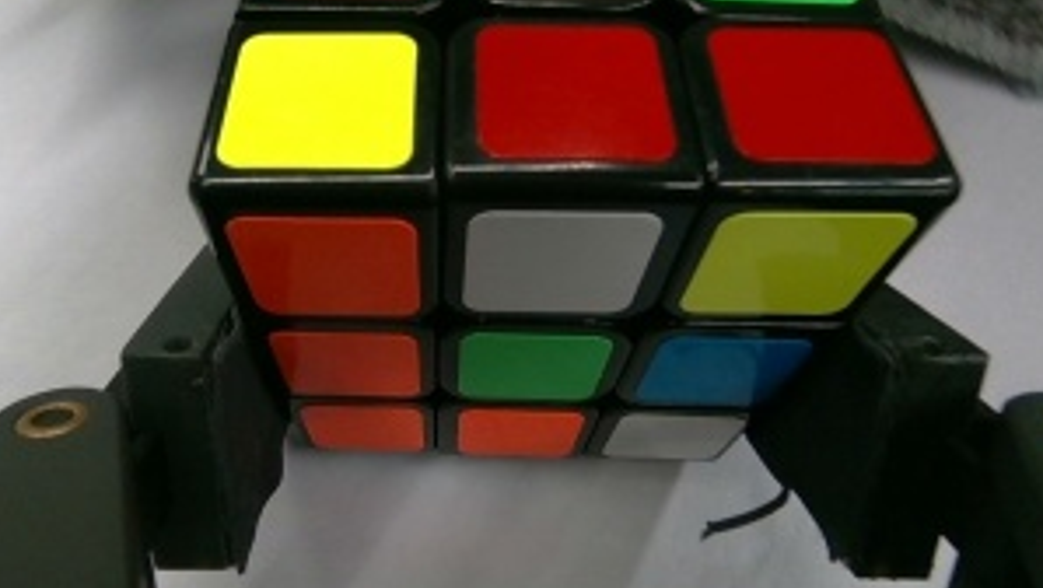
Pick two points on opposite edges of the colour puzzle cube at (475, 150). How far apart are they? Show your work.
True span ≈ 5.5 cm
Endpoints: (201, 150), (943, 150)
Span in pixels = 943 − 201 = 742 px
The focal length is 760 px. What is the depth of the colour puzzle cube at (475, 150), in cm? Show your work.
Depth = focal length × true span ÷ span in pixels = 760 × 5.5 ÷ 742 = 5.6 cm
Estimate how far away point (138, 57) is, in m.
0.139
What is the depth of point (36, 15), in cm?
14.2
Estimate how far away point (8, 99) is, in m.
0.132
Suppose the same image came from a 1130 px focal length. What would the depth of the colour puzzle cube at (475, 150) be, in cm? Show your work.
Depth = focal length × true span ÷ span in pixels = 1130 × 5.5 ÷ 742 = 8.4 cm
